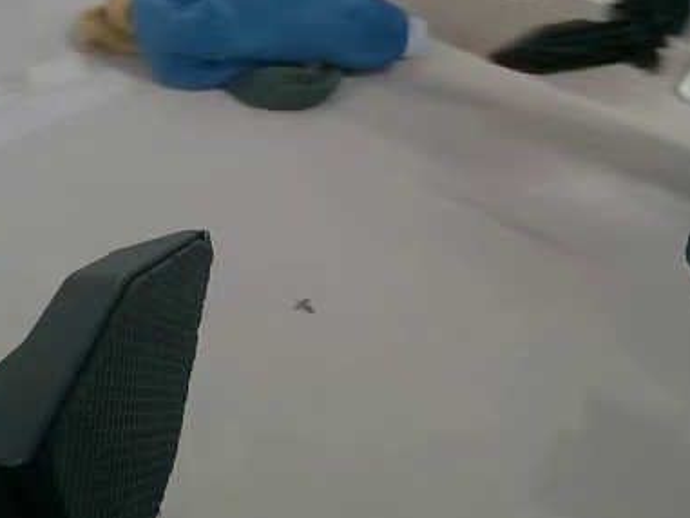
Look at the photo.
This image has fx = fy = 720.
i need the depth for the point at x=603, y=191
I need it in inches. Format: JSON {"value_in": 14.6}
How far does the point at x=332, y=287 sit from the point at x=277, y=105 (inches)? Format: JSON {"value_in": 5.9}
Is the separation between the point at x=187, y=296 and the camera under 8 inches? Format: JSON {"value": true}
